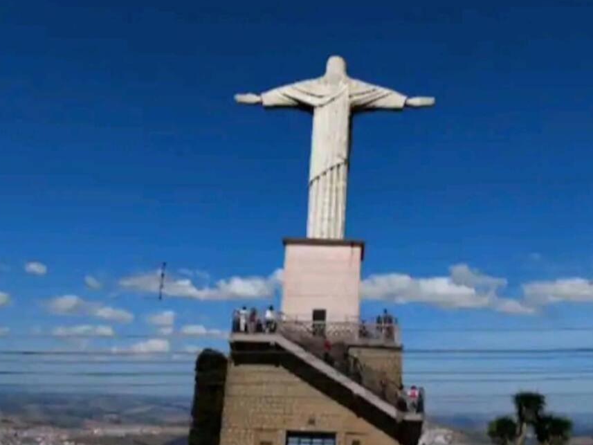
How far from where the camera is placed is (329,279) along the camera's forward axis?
28.0m

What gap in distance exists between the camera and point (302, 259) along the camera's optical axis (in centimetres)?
2816

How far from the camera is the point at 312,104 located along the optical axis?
98.1 ft

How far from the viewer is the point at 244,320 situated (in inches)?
1025

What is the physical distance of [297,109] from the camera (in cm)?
3060

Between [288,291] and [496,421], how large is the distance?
29.1 metres

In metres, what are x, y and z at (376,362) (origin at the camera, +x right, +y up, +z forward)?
(2.81, -4.91, 26.15)

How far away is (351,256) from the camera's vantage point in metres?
28.0

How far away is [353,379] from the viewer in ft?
81.8

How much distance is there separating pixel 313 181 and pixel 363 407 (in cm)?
880

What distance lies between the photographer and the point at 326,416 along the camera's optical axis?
25.2 m

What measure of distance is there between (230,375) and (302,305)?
378cm

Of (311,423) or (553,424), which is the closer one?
(311,423)

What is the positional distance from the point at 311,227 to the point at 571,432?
29.6 m

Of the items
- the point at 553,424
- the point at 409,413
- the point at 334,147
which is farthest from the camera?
the point at 553,424

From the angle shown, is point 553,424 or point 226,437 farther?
point 553,424

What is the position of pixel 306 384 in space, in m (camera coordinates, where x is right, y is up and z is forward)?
(0.36, -5.52, 25.56)

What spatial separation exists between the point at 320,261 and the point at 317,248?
504 millimetres

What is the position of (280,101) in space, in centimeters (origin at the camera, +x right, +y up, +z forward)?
(-64, 491, 3039)

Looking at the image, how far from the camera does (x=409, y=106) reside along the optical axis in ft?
97.3

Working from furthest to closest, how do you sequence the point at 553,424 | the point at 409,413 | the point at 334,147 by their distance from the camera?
the point at 553,424 > the point at 334,147 > the point at 409,413

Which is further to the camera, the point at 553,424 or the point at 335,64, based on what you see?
the point at 553,424

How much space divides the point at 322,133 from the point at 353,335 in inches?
318
